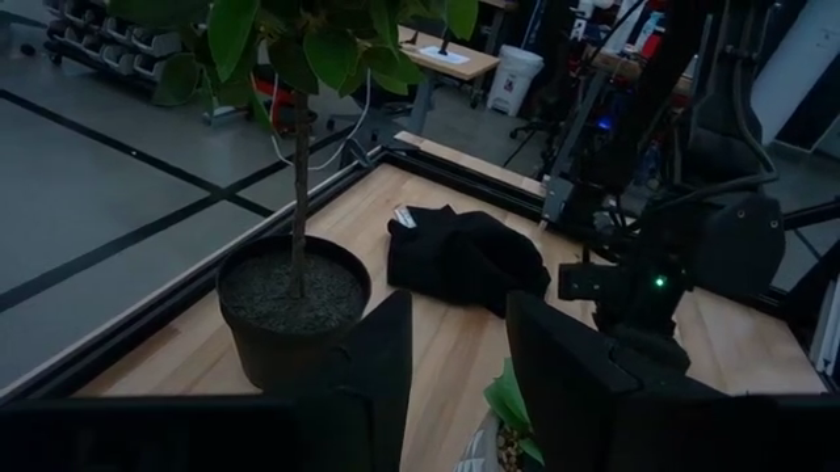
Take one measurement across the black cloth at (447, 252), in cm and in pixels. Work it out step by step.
Actual size ≈ 21.4 cm
Edges: (391, 237), (548, 280)
Size in the image = sqrt((548 - 391)^2 + (280 - 237)^2) = 163 px
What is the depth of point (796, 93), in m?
4.55
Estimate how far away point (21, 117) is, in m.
2.29
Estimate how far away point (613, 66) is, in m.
2.19
